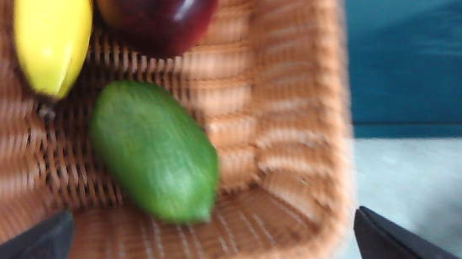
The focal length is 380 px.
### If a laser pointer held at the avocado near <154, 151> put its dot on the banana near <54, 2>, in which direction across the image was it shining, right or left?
left

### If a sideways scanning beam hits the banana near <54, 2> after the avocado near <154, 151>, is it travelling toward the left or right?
left

